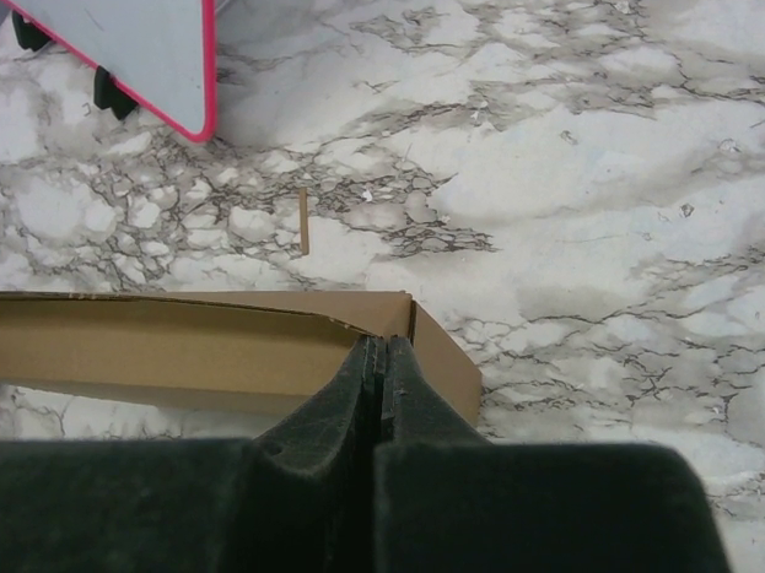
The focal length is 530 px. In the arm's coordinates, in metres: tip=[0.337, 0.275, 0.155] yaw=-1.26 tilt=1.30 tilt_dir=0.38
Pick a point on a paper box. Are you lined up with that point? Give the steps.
Paper box: pixel (206, 351)
Where the gripper would land if lowered straight down: (472, 425)
Error right in the picture ≈ -0.061 m
Error up in the picture ≈ 0.005 m
Picture right, in the arm's axes = (cos(yaw), sin(yaw)) = (cos(-1.26), sin(-1.26)) = (0.306, -0.952)
Picture up, in the arm's axes = (-sin(yaw), cos(yaw)) = (0.952, 0.306)
Move = error right × picture right + error up × picture up = -0.061 × (0.306, -0.952) + 0.005 × (0.952, 0.306) = (-0.014, 0.060) m
New position = tip + move = (0.337, 0.275) + (-0.014, 0.060) = (0.323, 0.335) m
Distance to move = √((-0.014)² + 0.060²) = 0.062 m
Lined up (within 0.02 m)? 0.062 ≥ 0.02, so no
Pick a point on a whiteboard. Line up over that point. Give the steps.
Whiteboard: pixel (138, 27)
Where the gripper would land if lowered straight down: (472, 425)
Error right in the picture ≈ -0.199 m
Error up in the picture ≈ 0.260 m
Picture right, in the arm's axes = (cos(yaw), sin(yaw)) = (cos(-1.26), sin(-1.26)) = (0.306, -0.952)
Picture up, in the arm's axes = (-sin(yaw), cos(yaw)) = (0.952, 0.306)
Move = error right × picture right + error up × picture up = -0.199 × (0.306, -0.952) + 0.260 × (0.952, 0.306) = (0.187, 0.269) m
New position = tip + move = (0.337, 0.275) + (0.187, 0.269) = (0.524, 0.544) m
Distance to move = √(0.187² + 0.269²) = 0.328 m
Lined up before moving (within 0.02 m)? 0.328 ≥ 0.02, so no
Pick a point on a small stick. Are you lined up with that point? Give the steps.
Small stick: pixel (305, 223)
Where the gripper would land if lowered straight down: (472, 425)
Error right in the picture ≈ -0.100 m
Error up in the picture ≈ 0.132 m
Picture right, in the arm's axes = (cos(yaw), sin(yaw)) = (cos(-1.26), sin(-1.26)) = (0.306, -0.952)
Picture up, in the arm's axes = (-sin(yaw), cos(yaw)) = (0.952, 0.306)
Move = error right × picture right + error up × picture up = -0.100 × (0.306, -0.952) + 0.132 × (0.952, 0.306) = (0.095, 0.136) m
New position = tip + move = (0.337, 0.275) + (0.095, 0.136) = (0.432, 0.411) m
Distance to move = √(0.095² + 0.136²) = 0.166 m
Lined up (within 0.02 m)? 0.166 ≥ 0.02, so no
